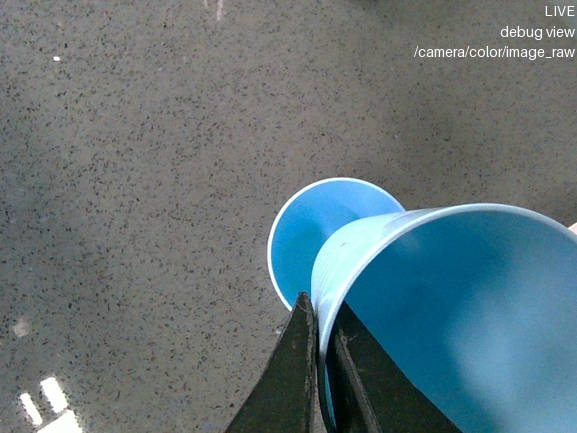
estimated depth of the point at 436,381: 13.1 cm
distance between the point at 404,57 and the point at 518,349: 25.7 cm
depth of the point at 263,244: 24.9 cm
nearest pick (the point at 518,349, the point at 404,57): the point at 518,349
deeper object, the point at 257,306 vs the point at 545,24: the point at 545,24
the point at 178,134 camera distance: 25.4 cm
